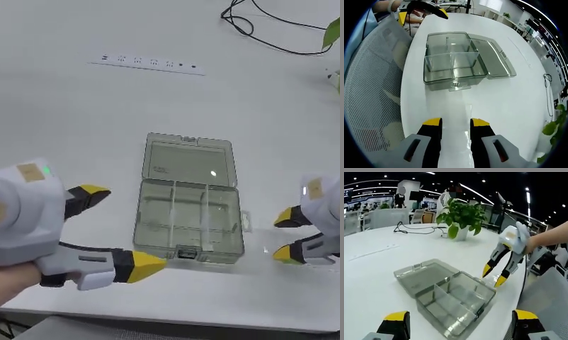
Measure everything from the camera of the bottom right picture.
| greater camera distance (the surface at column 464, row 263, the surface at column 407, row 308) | the surface at column 464, row 263 |
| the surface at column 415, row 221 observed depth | 2657 mm |
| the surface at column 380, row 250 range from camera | 402 mm |
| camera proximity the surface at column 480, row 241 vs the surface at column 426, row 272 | the surface at column 426, row 272 |
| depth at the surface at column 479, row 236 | 1082 mm |
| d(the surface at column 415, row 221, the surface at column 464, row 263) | 2715 mm |
